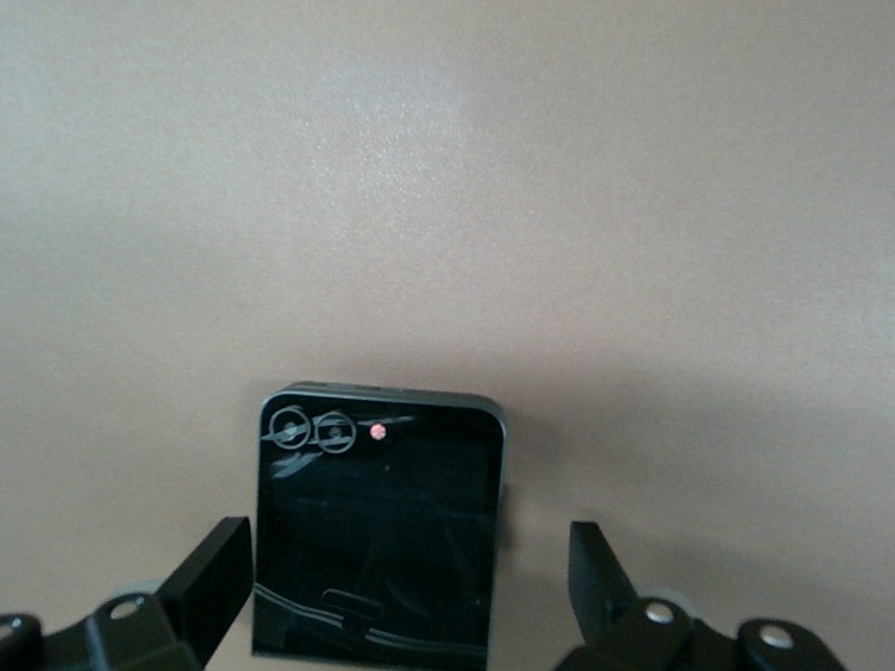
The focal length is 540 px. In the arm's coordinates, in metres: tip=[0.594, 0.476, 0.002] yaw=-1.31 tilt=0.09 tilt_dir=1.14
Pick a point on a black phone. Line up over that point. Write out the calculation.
Black phone: at (381, 478)
Where the gripper would land: (415, 534)
Gap right in the image ≈ -0.008 m
Gap up in the image ≈ 0.020 m
Image right, in the arm's axes = (cos(yaw), sin(yaw)) = (cos(-1.31), sin(-1.31)) = (0.258, -0.966)
Image up, in the arm's axes = (-sin(yaw), cos(yaw)) = (0.966, 0.258)
Move = gap right × image right + gap up × image up = -0.008 × (0.258, -0.966) + 0.020 × (0.966, 0.258) = (0.017, 0.013) m
Goal = tip + move = (0.594, 0.476) + (0.017, 0.013) = (0.611, 0.489) m
Distance to move = √(0.017² + 0.013²) = 0.021 m
Lined up before the move (within 0.02 m)? 0.021 ≥ 0.02, so no
